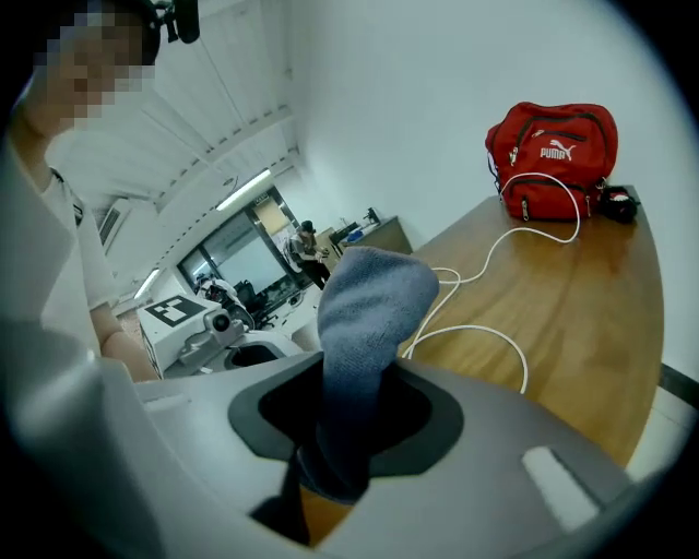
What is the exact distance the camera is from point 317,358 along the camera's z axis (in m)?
0.08

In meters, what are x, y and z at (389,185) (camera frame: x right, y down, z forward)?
(0.335, -0.756, 1.287)

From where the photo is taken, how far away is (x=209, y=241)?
3.60m

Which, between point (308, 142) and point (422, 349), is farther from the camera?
point (308, 142)

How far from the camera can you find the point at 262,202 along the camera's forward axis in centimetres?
378.2

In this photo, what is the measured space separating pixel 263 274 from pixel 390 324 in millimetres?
4546

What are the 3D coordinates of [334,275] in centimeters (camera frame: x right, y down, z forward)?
(-1.0, 0.1, 10.8)

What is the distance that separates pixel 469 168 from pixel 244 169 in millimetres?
3914

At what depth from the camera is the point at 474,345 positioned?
177 millimetres

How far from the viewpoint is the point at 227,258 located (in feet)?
12.40

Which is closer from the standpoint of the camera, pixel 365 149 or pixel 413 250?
pixel 365 149

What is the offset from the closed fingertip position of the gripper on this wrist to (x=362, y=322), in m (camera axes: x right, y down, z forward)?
(0.013, -0.027, -0.022)

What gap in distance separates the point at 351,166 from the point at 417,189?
96.4 centimetres

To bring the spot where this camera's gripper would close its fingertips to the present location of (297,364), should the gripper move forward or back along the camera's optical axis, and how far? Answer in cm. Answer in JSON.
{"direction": "back", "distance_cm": 3.2}

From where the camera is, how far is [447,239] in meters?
0.49

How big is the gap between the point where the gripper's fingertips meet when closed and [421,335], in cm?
19.2

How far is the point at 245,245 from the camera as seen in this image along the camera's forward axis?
382.7 cm

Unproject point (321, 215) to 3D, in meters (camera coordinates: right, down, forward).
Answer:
(-0.691, -1.424, 3.878)

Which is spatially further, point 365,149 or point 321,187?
point 321,187

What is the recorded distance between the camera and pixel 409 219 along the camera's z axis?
1.35 m

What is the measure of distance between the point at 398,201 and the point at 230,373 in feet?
4.95

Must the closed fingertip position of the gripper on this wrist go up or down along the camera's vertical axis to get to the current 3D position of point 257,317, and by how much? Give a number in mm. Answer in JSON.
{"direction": "down", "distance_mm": 906}

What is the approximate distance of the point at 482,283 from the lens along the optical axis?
0.26 m

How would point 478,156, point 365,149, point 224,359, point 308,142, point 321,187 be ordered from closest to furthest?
point 224,359
point 478,156
point 365,149
point 308,142
point 321,187

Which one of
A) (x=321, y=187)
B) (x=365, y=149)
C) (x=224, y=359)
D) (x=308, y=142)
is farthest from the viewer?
(x=321, y=187)

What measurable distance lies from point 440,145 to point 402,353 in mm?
965

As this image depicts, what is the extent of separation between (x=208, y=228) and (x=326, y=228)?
10.236 ft
